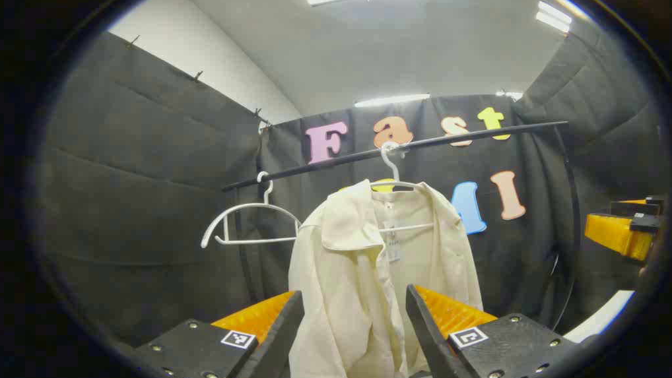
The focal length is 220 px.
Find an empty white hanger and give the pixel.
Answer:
(247, 221)

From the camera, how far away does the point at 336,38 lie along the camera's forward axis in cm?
185.8

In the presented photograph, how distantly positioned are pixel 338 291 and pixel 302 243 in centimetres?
11.0

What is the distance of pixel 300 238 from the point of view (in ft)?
1.05

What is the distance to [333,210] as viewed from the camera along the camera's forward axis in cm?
34.5

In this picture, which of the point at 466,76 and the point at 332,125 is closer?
the point at 332,125

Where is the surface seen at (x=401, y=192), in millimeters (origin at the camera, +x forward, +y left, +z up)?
(456, -145, -11)

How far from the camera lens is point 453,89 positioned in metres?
2.35

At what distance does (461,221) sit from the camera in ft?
1.31

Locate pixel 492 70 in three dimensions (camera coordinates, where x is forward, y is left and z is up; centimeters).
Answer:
(175.9, -200.9, 176.9)

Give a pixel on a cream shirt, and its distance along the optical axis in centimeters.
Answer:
(352, 254), 33.9 centimeters

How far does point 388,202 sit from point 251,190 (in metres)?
1.02

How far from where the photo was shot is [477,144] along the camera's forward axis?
96.7 centimetres

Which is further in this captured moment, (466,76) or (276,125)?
(466,76)

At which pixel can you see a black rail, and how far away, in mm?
(459,137), 404 mm

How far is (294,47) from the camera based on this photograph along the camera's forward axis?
196.1cm

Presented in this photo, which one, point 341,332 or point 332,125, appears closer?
point 341,332

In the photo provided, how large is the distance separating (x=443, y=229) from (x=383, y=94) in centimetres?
293.7

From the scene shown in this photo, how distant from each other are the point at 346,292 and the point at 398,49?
2742 mm

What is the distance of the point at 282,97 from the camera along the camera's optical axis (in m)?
2.56
